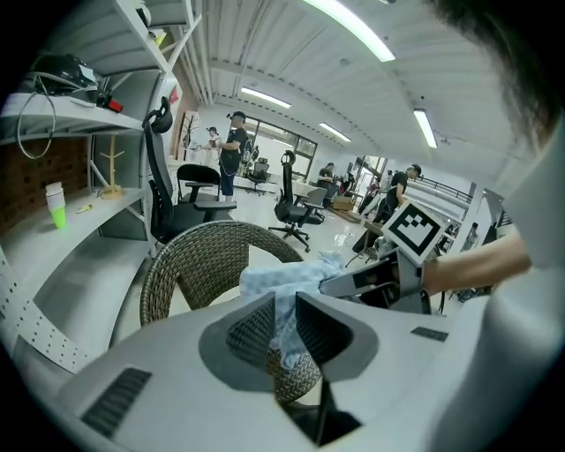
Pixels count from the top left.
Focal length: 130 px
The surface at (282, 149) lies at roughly 4545 mm from the camera.
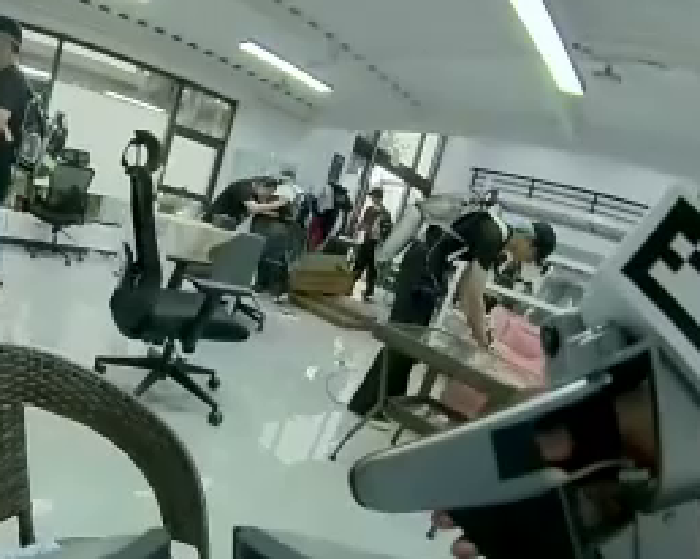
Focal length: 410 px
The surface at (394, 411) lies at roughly 1718 mm from the camera.
